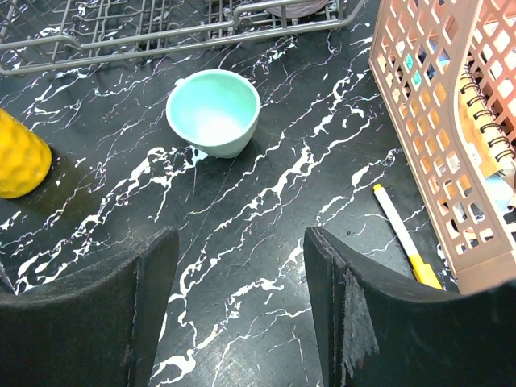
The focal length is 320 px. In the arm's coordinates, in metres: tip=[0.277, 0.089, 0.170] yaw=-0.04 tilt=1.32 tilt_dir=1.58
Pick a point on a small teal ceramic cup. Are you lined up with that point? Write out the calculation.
Small teal ceramic cup: at (214, 111)
Going straight down, the gripper lands at: (274, 285)
Error right in the picture ≈ -0.058 m
Error up in the picture ≈ 0.184 m
Picture right, in the arm's axes = (cos(yaw), sin(yaw)) = (cos(-0.04), sin(-0.04)) = (0.999, -0.040)
Picture up, in the arm's axes = (-sin(yaw), cos(yaw)) = (0.040, 0.999)
Move = error right × picture right + error up × picture up = -0.058 × (0.999, -0.040) + 0.184 × (0.040, 0.999) = (-0.051, 0.186) m
Target = tip + move = (0.277, 0.089) + (-0.051, 0.186) = (0.226, 0.275) m
Distance to move = √((-0.051)² + 0.186²) = 0.193 m
Lined up (within 0.02 m)? 0.193 ≥ 0.02, so no
